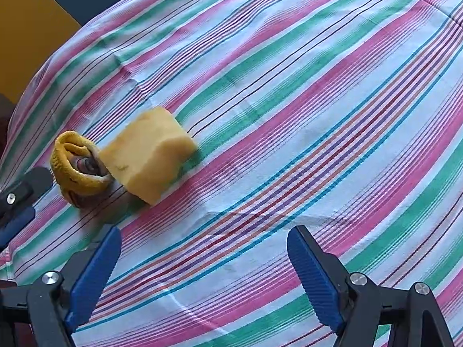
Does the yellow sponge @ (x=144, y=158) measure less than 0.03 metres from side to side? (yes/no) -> no
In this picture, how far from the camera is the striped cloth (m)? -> 0.168 metres
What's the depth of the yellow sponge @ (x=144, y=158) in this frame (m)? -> 0.181 metres
